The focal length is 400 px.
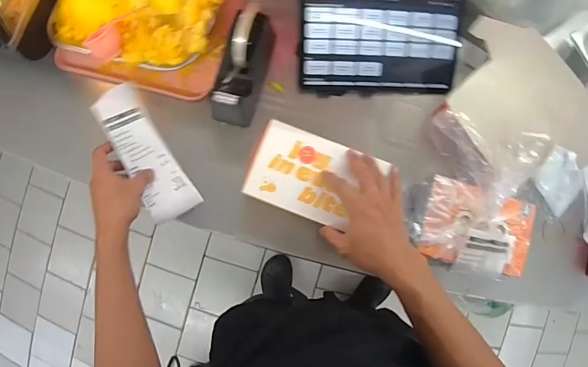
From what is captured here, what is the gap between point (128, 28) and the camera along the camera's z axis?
52.4 centimetres

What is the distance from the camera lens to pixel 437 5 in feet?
1.712

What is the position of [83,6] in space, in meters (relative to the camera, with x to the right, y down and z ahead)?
(-0.340, -0.280, 0.540)

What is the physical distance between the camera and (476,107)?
0.524m

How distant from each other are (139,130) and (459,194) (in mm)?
468

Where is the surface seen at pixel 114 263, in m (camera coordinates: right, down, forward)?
(-0.214, 0.102, 0.449)

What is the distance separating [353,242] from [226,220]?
0.211 metres

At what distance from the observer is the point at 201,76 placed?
60.4 cm

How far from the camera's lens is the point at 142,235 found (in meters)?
1.409

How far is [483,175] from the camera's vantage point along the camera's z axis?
50.1 centimetres

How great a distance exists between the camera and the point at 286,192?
53.7cm

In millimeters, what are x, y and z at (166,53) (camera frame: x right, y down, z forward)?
(-186, -188, 544)

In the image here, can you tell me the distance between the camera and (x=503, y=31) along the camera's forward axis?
0.485 m

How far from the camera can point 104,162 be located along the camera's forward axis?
509 mm

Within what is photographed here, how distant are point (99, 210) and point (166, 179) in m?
0.125
